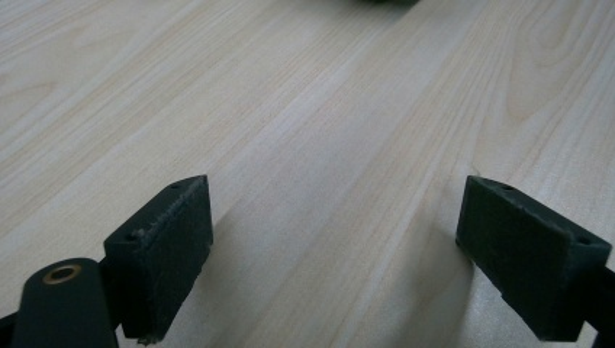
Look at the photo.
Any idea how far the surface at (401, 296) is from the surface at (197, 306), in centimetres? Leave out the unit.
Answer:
6.1
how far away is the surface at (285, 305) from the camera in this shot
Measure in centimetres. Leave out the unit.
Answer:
9.4
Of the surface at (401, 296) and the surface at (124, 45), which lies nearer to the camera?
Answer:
surface at (401, 296)
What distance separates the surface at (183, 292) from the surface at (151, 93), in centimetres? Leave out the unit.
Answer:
9.4
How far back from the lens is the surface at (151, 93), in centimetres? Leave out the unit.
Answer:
13.3
